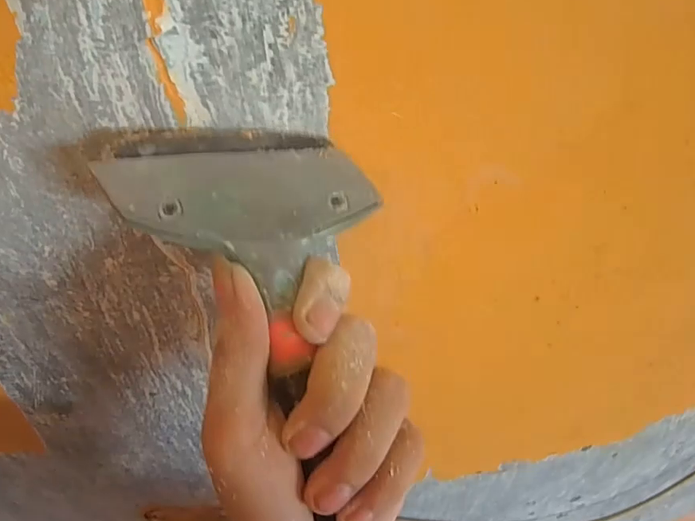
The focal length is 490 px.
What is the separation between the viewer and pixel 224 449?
0.148 meters

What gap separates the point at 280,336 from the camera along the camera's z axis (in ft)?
0.535

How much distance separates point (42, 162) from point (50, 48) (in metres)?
0.052

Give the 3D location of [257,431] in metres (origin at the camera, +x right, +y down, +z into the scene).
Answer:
(-0.029, 0.056, 0.152)

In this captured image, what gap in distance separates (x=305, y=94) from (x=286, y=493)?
144 mm

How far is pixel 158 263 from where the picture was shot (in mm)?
220

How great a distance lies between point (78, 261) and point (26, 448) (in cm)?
24.2

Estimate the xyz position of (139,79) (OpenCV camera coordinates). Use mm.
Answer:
(-75, -69, 163)

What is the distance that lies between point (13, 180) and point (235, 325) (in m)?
0.125

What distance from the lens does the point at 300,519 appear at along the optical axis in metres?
0.154

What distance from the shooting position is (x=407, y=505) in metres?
0.455

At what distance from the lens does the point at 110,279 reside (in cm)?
22.1

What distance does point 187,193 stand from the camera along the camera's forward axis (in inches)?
6.39

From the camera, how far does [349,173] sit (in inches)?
7.47

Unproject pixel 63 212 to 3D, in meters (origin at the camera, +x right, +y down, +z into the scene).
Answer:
(-0.126, -0.023, 0.193)

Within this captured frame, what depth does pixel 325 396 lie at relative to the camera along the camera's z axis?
151mm
